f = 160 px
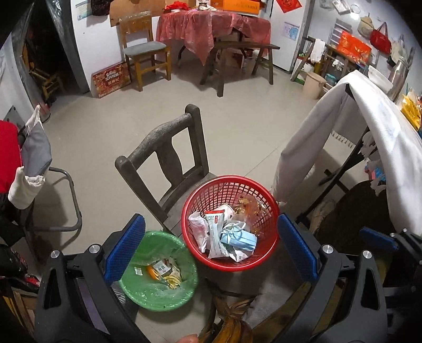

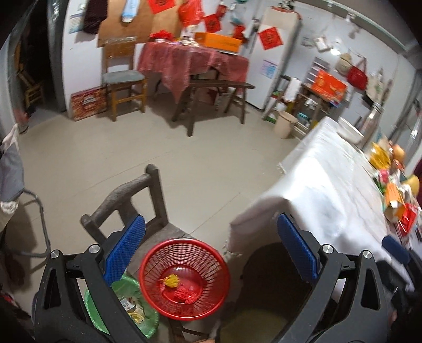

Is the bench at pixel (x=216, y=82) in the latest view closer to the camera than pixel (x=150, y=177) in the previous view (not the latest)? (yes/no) No
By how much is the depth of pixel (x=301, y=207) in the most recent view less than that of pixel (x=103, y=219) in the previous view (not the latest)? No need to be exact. 20 inches
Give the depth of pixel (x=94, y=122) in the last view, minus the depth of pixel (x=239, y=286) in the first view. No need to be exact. 28 inches
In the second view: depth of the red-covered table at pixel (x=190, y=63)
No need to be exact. 43 inches
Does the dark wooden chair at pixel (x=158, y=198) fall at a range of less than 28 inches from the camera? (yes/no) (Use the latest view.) Yes
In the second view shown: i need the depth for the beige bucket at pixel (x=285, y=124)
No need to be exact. 71 inches
